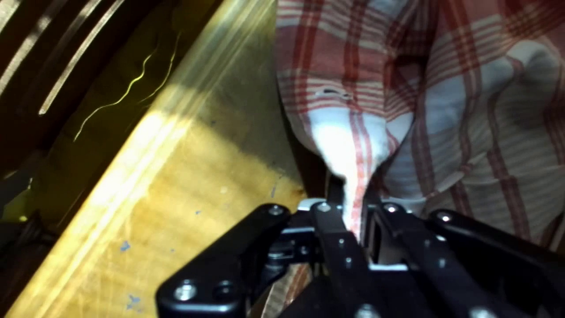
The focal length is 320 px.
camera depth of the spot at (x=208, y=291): 8.4 centimeters
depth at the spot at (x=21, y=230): 21.6 centimeters
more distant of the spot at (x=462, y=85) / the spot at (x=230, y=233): The spot at (x=462, y=85)
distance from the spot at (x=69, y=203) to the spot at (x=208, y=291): 37.2 centimeters
